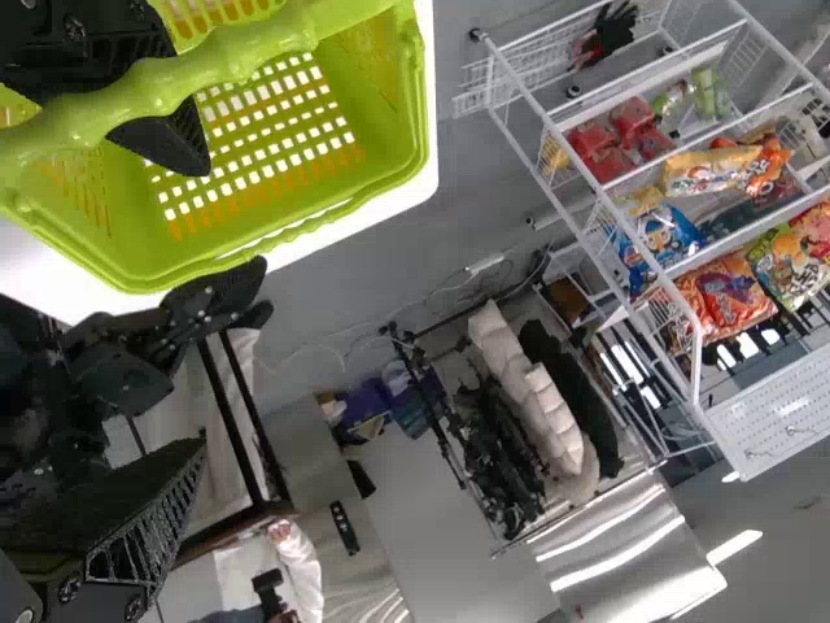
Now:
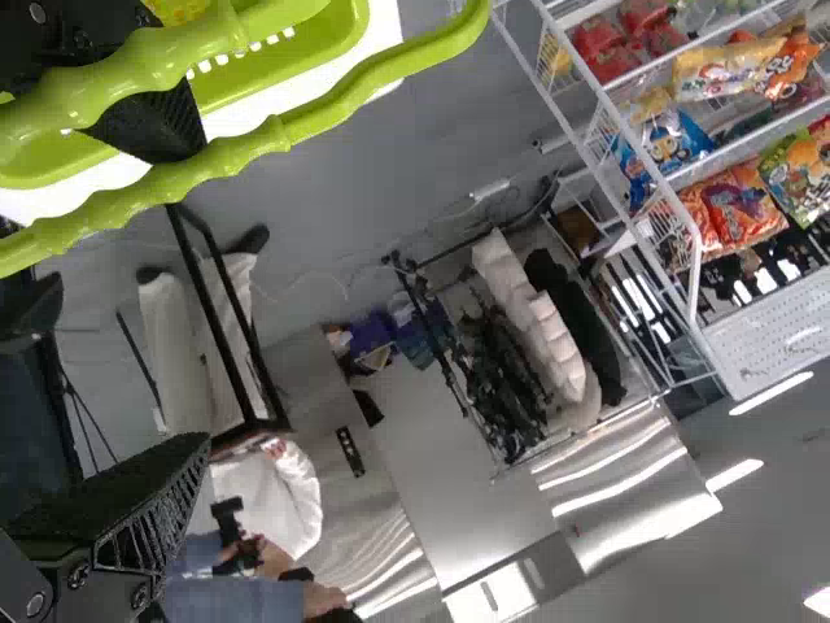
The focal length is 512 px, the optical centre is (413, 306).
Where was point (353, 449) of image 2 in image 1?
[347, 525]
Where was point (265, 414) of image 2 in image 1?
[269, 496]
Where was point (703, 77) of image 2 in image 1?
[691, 177]
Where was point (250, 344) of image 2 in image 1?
[255, 423]
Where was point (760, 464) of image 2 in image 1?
[759, 534]
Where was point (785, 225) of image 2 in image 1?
[774, 310]
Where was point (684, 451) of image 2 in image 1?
[681, 520]
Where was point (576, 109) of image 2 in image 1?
[566, 191]
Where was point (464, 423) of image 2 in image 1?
[462, 496]
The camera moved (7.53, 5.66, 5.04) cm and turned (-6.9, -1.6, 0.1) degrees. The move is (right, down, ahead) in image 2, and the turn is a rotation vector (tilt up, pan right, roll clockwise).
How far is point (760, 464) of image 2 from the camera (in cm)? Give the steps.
Same point in image 1: (759, 534)
Lens distortion: small
With the camera's turn undone = (759, 534) rotated by (6.9, 1.6, -0.1) degrees = (764, 466)
Disparity in x = 764 - 760 = 4 px, too small to triangulate
Depth: about 461.8 cm
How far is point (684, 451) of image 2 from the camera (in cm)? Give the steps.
Same point in image 1: (681, 520)
Lens distortion: small
With the camera's turn undone = (681, 520) rotated by (6.9, 1.6, -0.1) degrees = (688, 453)
Disparity in x = 688 - 684 = 4 px, too small to triangulate
Depth: about 337.4 cm
